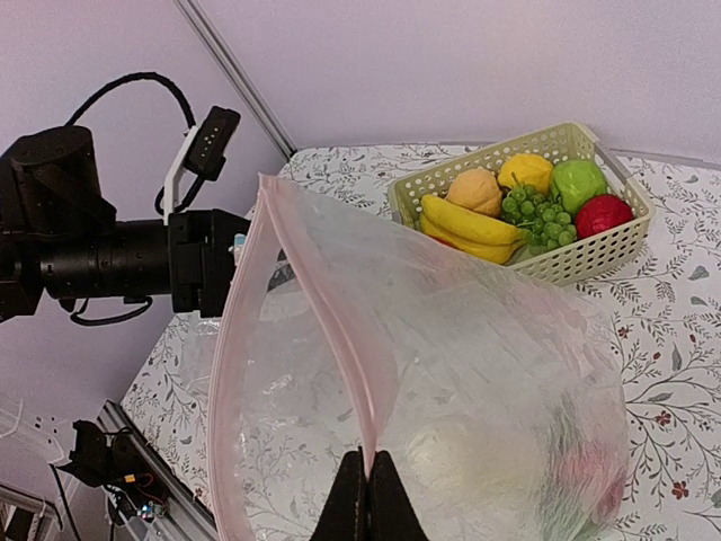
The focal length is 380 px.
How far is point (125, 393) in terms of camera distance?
0.691 metres

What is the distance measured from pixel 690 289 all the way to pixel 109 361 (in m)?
0.970

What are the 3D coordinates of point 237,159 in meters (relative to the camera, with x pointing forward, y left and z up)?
(0.843, 0.293, 0.255)

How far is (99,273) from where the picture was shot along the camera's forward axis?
224 millimetres

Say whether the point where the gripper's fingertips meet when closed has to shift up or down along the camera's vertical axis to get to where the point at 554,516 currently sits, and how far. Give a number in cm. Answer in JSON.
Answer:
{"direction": "down", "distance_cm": 8.8}

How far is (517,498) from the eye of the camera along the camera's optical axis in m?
0.170

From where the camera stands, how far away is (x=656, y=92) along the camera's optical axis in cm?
39.5

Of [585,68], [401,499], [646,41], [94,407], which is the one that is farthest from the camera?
[94,407]

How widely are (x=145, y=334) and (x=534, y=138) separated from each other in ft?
2.649

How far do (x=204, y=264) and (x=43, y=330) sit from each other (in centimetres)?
59.7

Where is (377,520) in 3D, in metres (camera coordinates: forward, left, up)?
(0.063, -0.003, -0.048)

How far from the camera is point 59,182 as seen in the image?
0.178 m

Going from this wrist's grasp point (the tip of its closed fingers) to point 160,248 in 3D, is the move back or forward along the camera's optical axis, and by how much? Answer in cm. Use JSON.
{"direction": "forward", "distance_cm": 14.5}

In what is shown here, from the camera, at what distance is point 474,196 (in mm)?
468

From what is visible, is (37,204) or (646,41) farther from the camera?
(646,41)

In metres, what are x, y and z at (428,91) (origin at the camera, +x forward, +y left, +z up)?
(0.615, -0.115, 0.307)

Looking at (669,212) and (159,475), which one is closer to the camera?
(669,212)

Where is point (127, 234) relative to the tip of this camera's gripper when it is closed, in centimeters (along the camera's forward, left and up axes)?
(14.1, 16.6, 7.6)

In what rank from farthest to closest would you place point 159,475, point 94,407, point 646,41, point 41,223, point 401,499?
point 94,407, point 159,475, point 646,41, point 41,223, point 401,499

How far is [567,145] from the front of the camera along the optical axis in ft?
1.581

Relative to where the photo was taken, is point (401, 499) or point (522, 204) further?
point (522, 204)

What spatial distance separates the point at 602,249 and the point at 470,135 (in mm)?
369

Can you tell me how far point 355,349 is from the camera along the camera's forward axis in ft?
0.250

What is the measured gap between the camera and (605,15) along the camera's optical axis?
35.4 cm

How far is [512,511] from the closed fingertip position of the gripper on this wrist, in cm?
13.4

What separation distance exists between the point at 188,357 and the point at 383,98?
0.591m

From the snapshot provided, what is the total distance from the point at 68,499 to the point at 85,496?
0.077 meters
